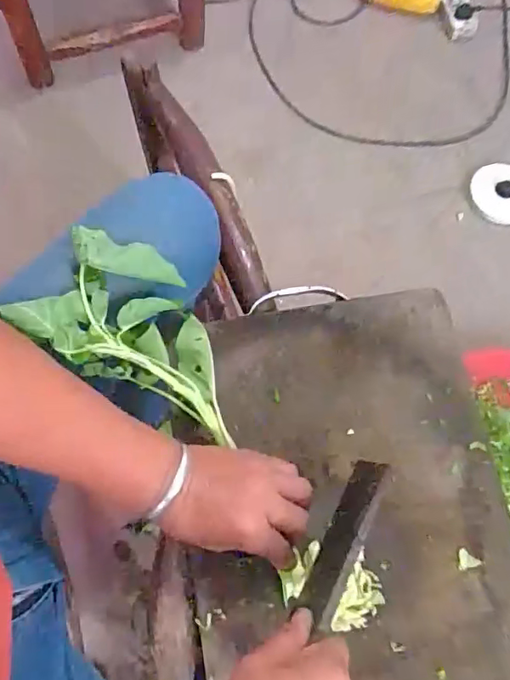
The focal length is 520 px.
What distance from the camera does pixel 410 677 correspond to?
415 mm

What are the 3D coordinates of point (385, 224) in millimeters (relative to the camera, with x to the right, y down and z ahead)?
(268, -238, 1092)

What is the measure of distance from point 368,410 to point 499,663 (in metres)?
0.224

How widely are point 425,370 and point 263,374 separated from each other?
0.151 meters

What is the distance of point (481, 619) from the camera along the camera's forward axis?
0.434 m

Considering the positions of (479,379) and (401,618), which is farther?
(479,379)

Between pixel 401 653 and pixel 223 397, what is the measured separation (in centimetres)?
25.5

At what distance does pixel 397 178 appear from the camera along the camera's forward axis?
105.1 cm

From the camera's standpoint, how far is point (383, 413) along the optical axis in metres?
0.481

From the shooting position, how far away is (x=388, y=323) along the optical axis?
0.504 meters

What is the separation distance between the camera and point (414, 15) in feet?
3.894

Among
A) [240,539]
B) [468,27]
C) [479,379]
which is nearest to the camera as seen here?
[240,539]

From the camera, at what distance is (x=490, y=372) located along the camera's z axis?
2.946 ft

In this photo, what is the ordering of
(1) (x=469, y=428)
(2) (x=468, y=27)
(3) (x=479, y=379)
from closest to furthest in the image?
(1) (x=469, y=428) → (3) (x=479, y=379) → (2) (x=468, y=27)

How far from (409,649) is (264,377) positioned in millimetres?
252

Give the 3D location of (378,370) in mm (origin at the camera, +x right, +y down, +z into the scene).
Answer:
(116, 29, 494)

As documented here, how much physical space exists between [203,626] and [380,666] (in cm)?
14.5

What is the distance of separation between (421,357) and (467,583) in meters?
0.197

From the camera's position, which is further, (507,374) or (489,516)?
(507,374)

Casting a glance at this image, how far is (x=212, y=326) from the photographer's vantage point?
0.497 m

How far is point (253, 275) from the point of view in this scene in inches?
22.66

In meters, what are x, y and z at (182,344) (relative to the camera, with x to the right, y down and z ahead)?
(-0.068, 0.005, 0.476)
